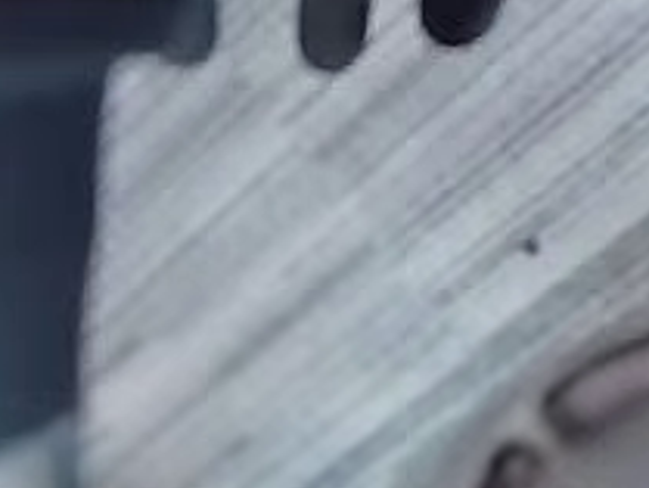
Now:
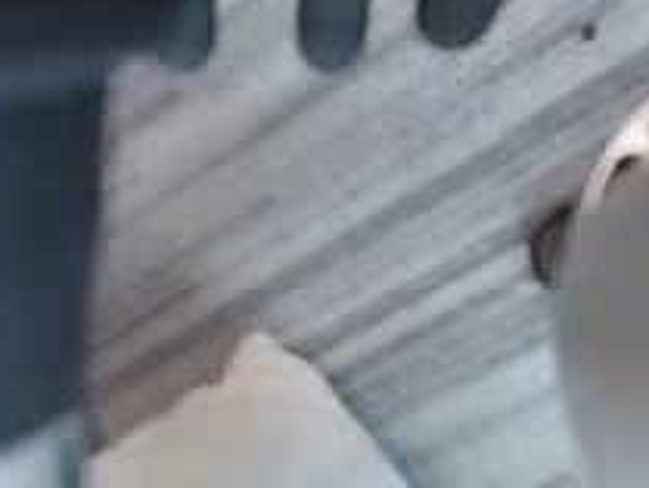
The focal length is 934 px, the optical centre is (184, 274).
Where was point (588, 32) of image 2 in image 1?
[532, 246]
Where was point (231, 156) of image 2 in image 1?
[200, 400]
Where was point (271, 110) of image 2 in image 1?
[232, 349]
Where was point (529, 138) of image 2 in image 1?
[492, 358]
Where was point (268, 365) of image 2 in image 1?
out of view
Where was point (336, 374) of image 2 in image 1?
out of view
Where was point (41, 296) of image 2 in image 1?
on the gripper
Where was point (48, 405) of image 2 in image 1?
on the gripper
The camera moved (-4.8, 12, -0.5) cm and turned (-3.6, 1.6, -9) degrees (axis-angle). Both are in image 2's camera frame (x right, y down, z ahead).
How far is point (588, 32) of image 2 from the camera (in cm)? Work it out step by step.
In image 1: (532, 246)
Lens distortion: small
Corrected for the turn = (532, 246) rotated by (3.6, -1.6, 9) degrees = (508, 240)
Disparity in y = 240 − 32 = 208 px
Pixels from centre = 240 − 274 = -34 px
Depth = (focal length × move down − pixels from centre × move ahead) ÷ disparity = (934 × 12 − (-34) × (-0.5)) ÷ 208 = (11208 − 17) ÷ 208 = 11191 ÷ 208 = 53.8 cm
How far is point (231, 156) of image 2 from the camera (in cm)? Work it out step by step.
In image 1: (200, 400)
Lens distortion: small
Corrected for the turn = (200, 400) rotated by (3.6, -1.6, 9) degrees = (159, 340)
Disparity in y = 340 − 156 = 184 px
Pixels from centre = 340 − 274 = 66 px
Depth = (focal length × move down − pixels from centre × move ahead) ÷ disparity = (934 × 12 − 66 × (-0.5)) ÷ 184 = (11208 − (-33)) ÷ 184 = 11241 ÷ 184 = 61.1 cm
